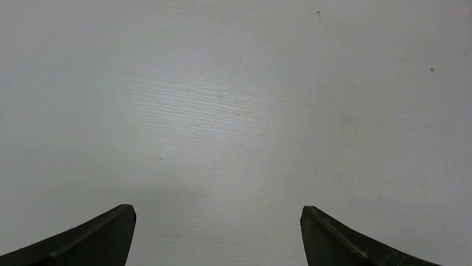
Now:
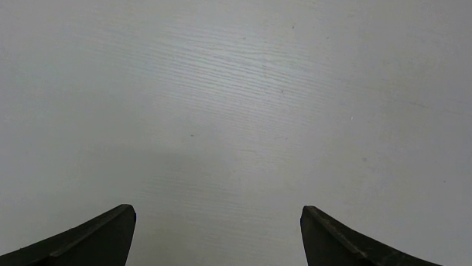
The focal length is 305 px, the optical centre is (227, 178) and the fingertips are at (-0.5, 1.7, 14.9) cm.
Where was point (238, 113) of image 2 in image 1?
[201, 136]
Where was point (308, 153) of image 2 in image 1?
[265, 167]
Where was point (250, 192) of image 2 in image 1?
[218, 207]
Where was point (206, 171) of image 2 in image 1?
[177, 191]
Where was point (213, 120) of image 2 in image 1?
[179, 144]
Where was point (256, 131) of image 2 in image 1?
[218, 151]
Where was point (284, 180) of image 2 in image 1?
[247, 192]
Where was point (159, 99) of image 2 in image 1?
[129, 129]
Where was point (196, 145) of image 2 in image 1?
[166, 167]
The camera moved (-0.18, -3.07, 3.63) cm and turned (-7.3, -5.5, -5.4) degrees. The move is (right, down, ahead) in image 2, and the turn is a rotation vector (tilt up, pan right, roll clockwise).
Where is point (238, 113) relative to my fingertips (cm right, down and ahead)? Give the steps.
Match in image 1: (201, 136)
Lens distortion: small
With the camera's turn undone = (201, 136) rotated by (7.3, 5.5, 5.4) degrees = (236, 95)
Parallax in y = 95 − 113 = -18 px
Pixels from centre = 95 − 178 = -83 px
Depth = (focal length × move down − pixels from centre × move ahead) / parallax = (305 × (-3.07) − (-83) × 3.63) / (-18) = (-936.35 − (-301.29)) / (-18) = -635.06 / (-18) = 35.3 cm
Right of the camera = (x − centre x) × depth / focal length = (238 − 227) × 35.3 / 305 = 1.3 cm
Down from the camera = (y − centre y) × depth / focal length = (113 − 178) × 35.3 / 305 = -7.5 cm
Offset = (right, down, depth) − fingertips = (1.3, -7.5, 35.3) − (-0.5, 1.7, 14.9) = (1.8, -9.2, 20.4) cm
Is that point where the fingertips would close? no
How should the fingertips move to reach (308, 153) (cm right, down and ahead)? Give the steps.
Match in image 1: (265, 167)
Lens distortion: small
With the camera's turn undone = (265, 167) rotated by (7.3, 5.5, 5.4) degrees = (299, 132)
Parallax in y = 132 − 153 = -21 px
Pixels from centre = 132 − 178 = -46 px
Depth = (focal length × move down − pixels from centre × move ahead) / parallax = (305 × (-3.07) − (-46) × 3.63) / (-21) = (-936.35 − (-166.98)) / (-21) = -769.37 / (-21) = 36.6 cm
Right of the camera = (x − centre x) × depth / focal length = (308 − 227) × 36.6 / 305 = 9.7 cm
Down from the camera = (y − centre y) × depth / focal length = (153 − 178) × 36.6 / 305 = -3.0 cm
Offset = (right, down, depth) − fingertips = (9.7, -3.0, 36.6) − (-0.5, 1.7, 14.9) = (10.2, -4.7, 21.7) cm
Is that point where the fingertips would close? no
